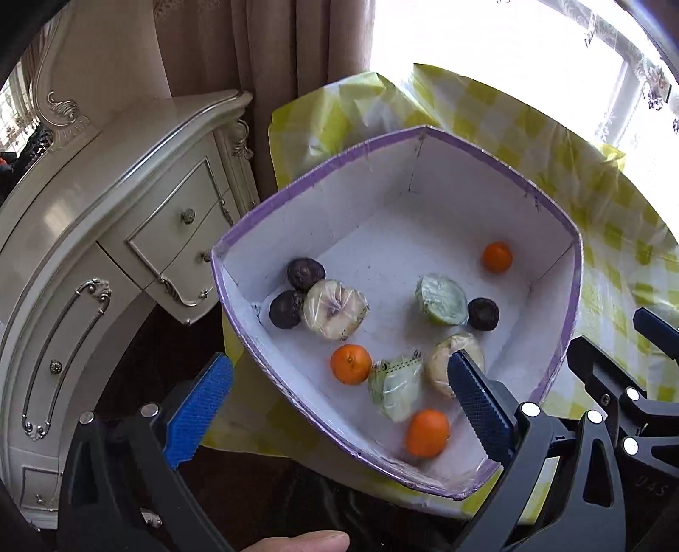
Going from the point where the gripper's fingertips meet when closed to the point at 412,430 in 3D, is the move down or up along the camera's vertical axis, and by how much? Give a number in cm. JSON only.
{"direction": "down", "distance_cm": 9.6}

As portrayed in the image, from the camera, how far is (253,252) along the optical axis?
223mm

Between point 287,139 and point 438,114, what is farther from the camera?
point 438,114

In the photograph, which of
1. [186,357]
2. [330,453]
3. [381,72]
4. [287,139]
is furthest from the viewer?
[186,357]

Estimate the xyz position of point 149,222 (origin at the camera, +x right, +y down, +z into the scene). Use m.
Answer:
(-0.307, -0.095, 0.329)

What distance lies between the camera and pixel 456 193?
1.074 ft

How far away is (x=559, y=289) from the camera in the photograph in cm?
20.9

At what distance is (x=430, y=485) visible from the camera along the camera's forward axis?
0.107m

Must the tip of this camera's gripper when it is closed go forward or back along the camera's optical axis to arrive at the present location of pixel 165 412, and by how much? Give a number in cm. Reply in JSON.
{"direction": "back", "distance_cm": 6.9}

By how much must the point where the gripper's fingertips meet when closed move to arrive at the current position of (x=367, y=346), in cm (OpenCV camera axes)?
(2.7, 3.2, 13.4)

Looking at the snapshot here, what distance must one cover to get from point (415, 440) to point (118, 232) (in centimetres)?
45.7

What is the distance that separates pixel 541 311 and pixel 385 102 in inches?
12.31

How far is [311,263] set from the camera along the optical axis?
0.287 metres

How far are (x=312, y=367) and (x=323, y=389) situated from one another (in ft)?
0.081

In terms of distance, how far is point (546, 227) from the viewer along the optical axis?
24.6cm

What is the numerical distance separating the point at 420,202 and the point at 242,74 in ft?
1.443

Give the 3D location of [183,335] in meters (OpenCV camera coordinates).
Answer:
(-0.670, 0.228, 0.945)

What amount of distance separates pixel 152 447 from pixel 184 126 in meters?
0.437

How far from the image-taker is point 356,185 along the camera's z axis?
0.935 ft

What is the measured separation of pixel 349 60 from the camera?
32.2cm

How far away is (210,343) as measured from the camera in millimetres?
940

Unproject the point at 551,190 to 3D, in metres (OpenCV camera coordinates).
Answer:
(0.464, -0.200, 0.412)

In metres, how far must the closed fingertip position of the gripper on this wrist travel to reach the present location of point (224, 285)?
0.101

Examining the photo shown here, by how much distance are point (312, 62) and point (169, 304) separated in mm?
540

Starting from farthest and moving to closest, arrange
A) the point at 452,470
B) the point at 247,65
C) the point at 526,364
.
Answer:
the point at 247,65, the point at 526,364, the point at 452,470

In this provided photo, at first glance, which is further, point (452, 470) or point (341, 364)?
point (341, 364)

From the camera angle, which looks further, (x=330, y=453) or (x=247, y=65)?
(x=247, y=65)
